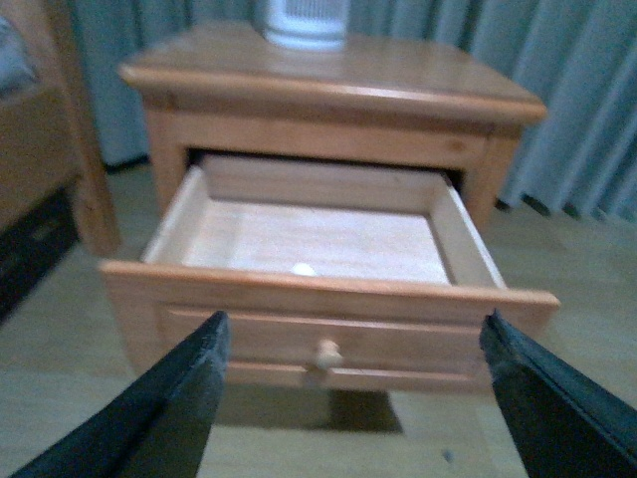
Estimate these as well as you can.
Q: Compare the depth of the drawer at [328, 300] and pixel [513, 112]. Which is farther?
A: Pixel [513, 112].
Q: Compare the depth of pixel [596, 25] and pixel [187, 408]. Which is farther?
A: Pixel [596, 25].
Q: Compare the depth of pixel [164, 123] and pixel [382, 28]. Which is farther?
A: Pixel [382, 28].
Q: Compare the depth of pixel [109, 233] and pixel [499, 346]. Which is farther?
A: Pixel [109, 233].
